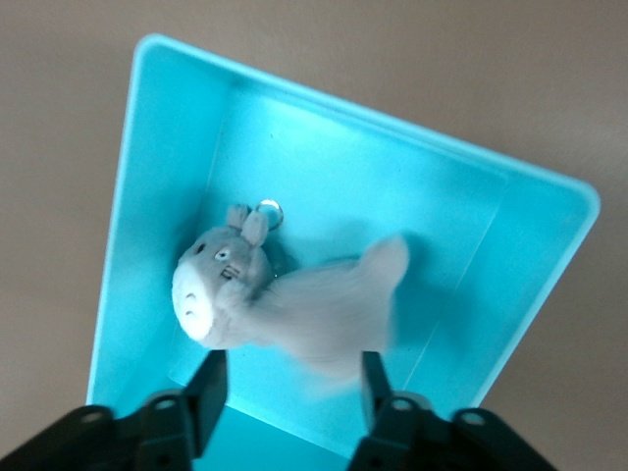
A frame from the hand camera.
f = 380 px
Between the point at [330, 436] and the point at [253, 22], which is nearer the lens?
Answer:
the point at [253, 22]
Distance of the toy located at [294, 304] from the lens?
Answer:
about 0.278 meters
depth of the point at [281, 66]
Answer:
about 0.280 meters
